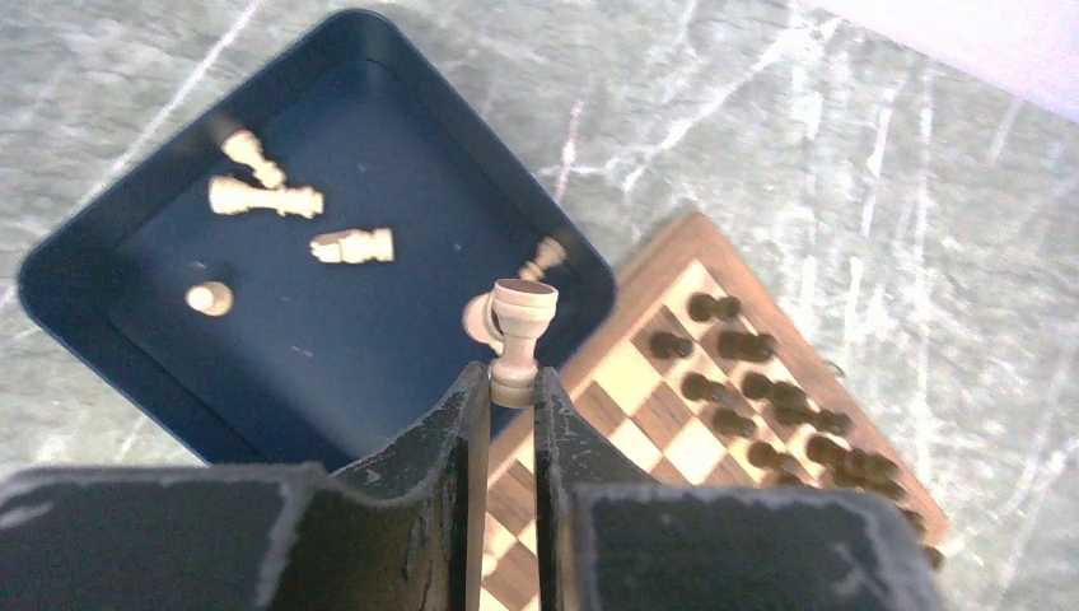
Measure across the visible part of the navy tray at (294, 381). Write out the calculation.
Real span: about 18.6 cm
Opposite edges: (155, 420), (501, 144)
Span in the image = sqrt((501 - 155)^2 + (420 - 144)^2) = 443 px
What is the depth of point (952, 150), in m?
0.402
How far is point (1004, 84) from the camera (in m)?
0.411
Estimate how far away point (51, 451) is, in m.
0.252
